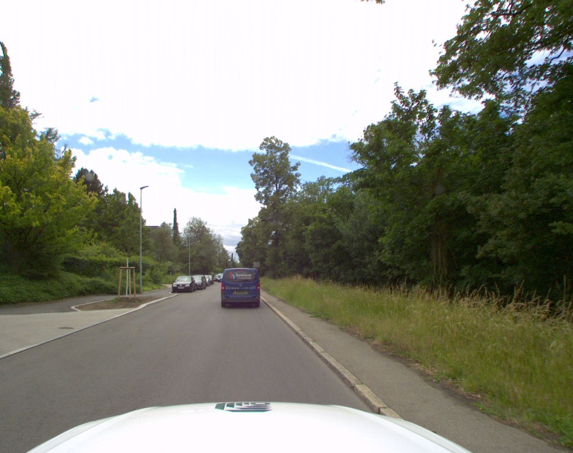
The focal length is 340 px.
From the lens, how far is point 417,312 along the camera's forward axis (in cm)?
761

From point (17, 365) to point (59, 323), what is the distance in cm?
474

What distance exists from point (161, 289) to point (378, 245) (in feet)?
63.0

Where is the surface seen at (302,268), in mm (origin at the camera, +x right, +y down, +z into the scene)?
(2346, 7025, 56902)

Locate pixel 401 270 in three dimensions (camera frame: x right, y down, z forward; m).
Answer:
(6.82, 2.77, 21.70)

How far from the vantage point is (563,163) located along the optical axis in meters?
9.35

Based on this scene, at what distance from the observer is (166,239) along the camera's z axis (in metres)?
49.2

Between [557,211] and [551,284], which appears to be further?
[551,284]

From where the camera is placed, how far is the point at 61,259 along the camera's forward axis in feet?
56.5

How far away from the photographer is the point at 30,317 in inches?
392

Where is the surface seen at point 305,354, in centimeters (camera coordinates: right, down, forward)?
(34, 243, 636)

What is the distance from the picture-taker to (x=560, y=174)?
34.3 feet

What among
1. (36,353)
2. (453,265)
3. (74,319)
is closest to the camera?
(36,353)

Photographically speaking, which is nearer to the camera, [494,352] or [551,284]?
[494,352]

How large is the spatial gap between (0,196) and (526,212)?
716 inches

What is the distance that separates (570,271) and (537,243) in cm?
164

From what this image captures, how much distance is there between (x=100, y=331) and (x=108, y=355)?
10.2 ft

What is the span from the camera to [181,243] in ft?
235

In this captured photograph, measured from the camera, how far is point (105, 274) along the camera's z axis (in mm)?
23623

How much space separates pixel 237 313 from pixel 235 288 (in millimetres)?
1936

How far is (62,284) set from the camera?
17.7 meters

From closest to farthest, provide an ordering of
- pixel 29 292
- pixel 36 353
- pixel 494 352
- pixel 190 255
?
pixel 494 352, pixel 36 353, pixel 29 292, pixel 190 255

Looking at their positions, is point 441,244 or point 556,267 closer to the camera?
point 556,267
